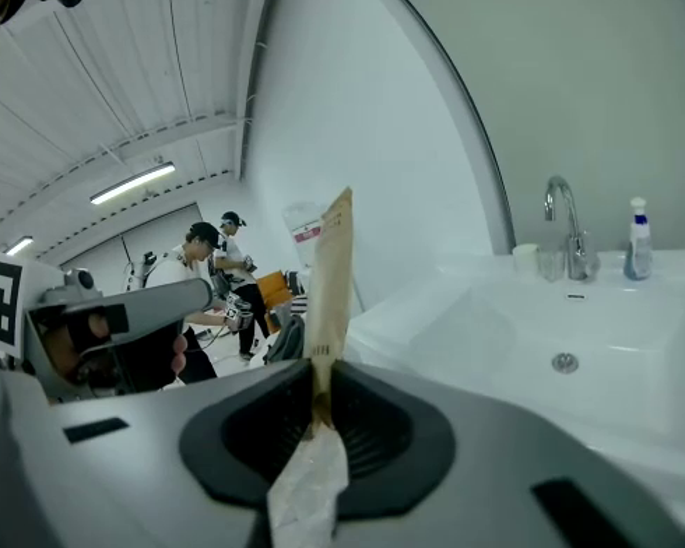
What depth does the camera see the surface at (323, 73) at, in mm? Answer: approximately 815 millimeters
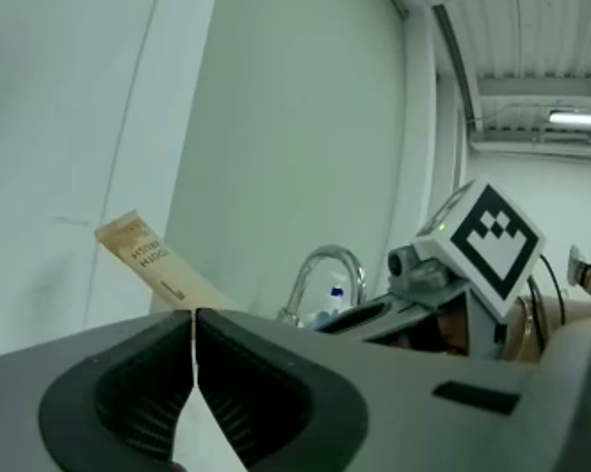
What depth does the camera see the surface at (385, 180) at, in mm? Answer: approximately 1442 millimeters
